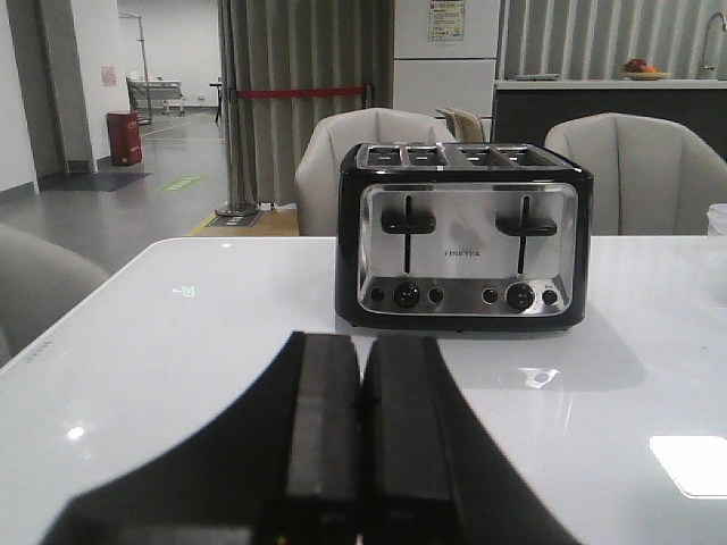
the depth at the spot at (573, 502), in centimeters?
36.5 cm from the camera.
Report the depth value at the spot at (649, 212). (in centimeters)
That's 138.5 cm.
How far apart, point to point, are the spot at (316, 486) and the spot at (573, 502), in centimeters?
The distance is about 35.0 cm.
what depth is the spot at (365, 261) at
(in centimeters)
Roughly 57.6 cm.
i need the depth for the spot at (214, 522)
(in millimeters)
61 mm, roughly.
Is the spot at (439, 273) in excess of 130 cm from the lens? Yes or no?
No.
